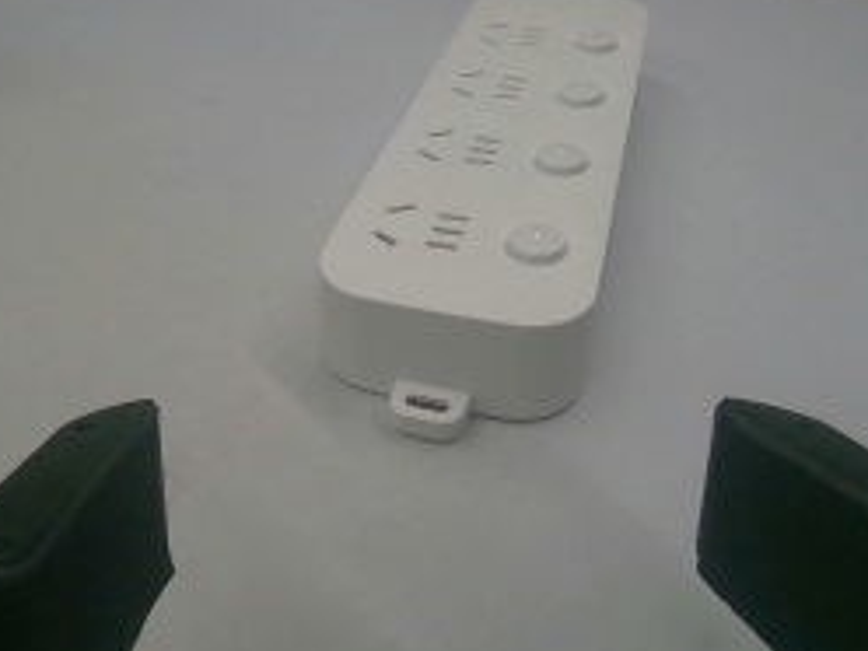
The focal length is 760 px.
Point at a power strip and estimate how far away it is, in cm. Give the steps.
Pixel: (463, 253)
Edge pixels: (363, 189), (607, 233)
Apparent span = √((607 - 363)² + (233 - 189)²) = 248 px
Actual span ≈ 6.4 cm
Depth = focal length · actual span / apparent span = 760 · 6.4 / 248 = 19.6 cm
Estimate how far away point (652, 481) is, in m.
0.172
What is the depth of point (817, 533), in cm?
7.9
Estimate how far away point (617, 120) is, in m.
0.224
